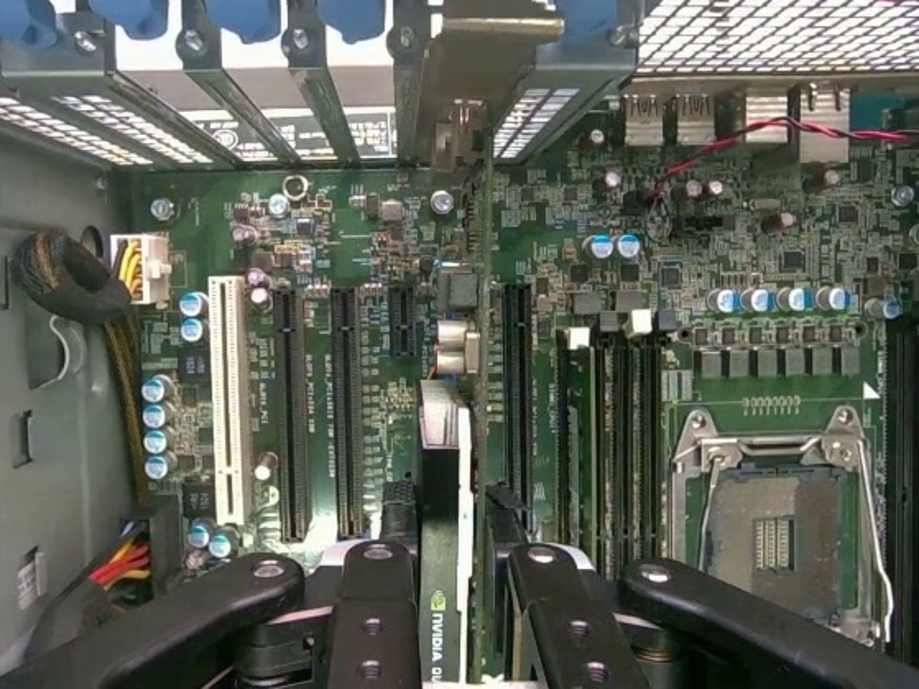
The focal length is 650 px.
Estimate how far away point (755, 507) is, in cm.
23.8
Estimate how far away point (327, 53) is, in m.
0.126
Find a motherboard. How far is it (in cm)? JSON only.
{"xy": [681, 229], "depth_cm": 23.5}
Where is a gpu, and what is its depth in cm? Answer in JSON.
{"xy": [449, 474], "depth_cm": 13.9}
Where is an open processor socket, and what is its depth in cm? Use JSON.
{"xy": [781, 525], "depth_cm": 23.9}
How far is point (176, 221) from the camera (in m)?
0.232
